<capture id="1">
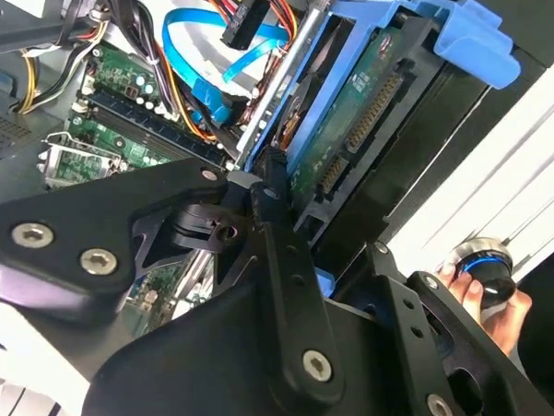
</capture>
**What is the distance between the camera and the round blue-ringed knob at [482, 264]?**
Around 16 inches

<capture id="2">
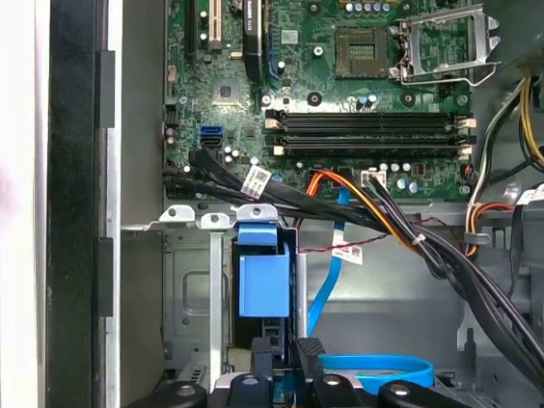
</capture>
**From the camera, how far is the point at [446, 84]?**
Around 12 inches

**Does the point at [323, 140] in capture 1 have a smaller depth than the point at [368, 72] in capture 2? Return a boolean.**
True

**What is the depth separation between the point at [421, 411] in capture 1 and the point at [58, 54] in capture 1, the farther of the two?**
Around 11 inches

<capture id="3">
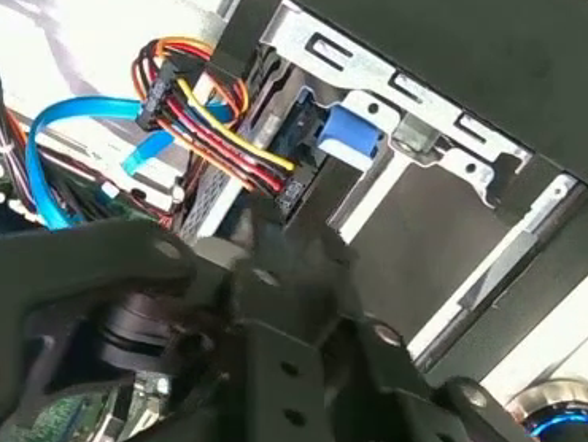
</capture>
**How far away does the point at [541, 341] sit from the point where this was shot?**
Around 17 inches

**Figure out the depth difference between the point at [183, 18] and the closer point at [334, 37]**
Around 6 inches

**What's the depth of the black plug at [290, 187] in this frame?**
Around 7 inches

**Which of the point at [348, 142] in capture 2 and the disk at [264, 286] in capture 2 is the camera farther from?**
The point at [348, 142] in capture 2

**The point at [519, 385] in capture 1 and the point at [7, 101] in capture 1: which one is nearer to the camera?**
The point at [519, 385] in capture 1

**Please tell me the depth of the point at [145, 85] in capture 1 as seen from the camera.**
Around 13 inches

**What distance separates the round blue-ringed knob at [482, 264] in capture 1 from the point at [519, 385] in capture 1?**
Around 14 inches

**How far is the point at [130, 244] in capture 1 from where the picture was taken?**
Around 3 inches

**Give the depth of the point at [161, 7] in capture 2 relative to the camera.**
Around 12 inches

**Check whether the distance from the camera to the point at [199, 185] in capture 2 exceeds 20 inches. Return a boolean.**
False

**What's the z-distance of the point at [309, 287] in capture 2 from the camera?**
Around 12 inches

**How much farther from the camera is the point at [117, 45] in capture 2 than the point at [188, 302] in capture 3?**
2 inches

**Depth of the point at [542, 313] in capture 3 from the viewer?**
Around 8 inches

